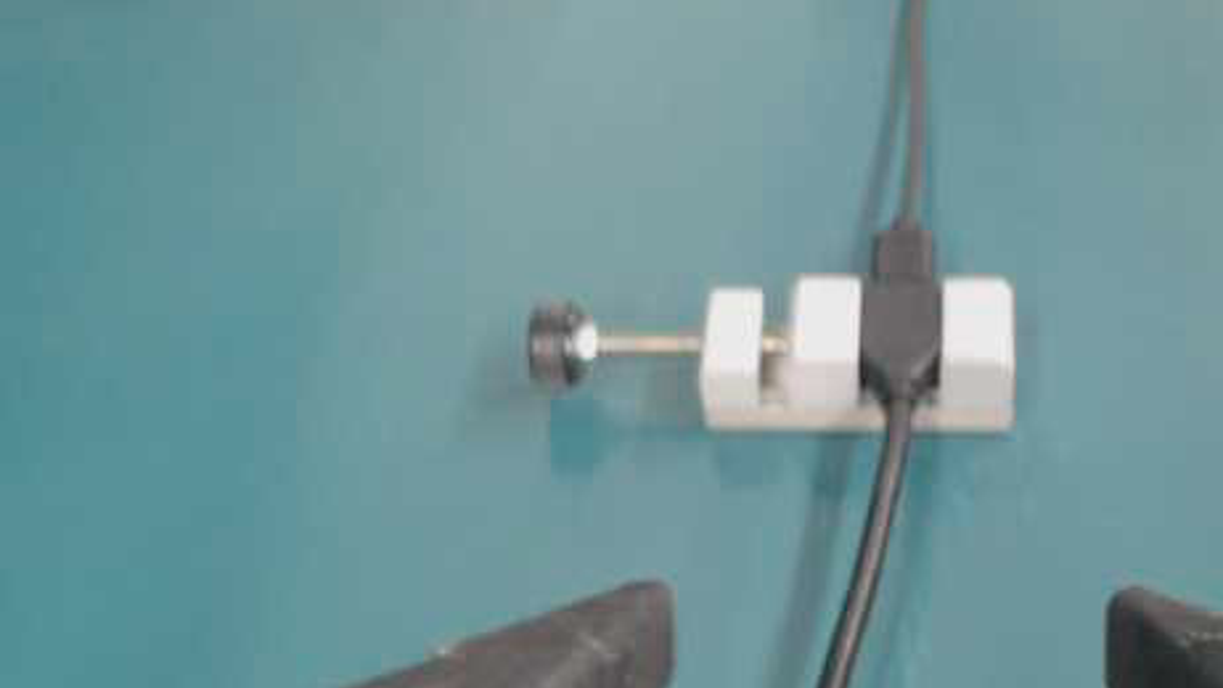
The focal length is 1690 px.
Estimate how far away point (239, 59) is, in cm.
42.8
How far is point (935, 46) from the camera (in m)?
0.418
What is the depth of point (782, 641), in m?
0.311
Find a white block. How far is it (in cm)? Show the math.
Position in the image: (731, 340)
Edge pixels: (728, 412), (733, 290)
Apparent size = √((733 - 728)² + (412 - 290)²) = 122 px
Physical size ≈ 2.6 cm
Depth = focal length · physical size / apparent size = 1690 · 2.6 / 122 = 36.0 cm
